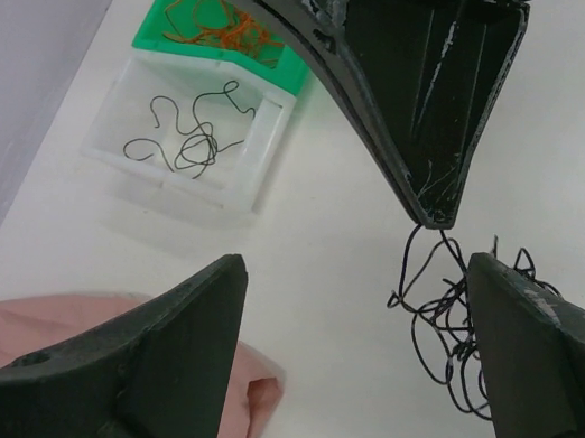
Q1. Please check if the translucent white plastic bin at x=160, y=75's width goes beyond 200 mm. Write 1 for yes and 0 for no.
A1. 0

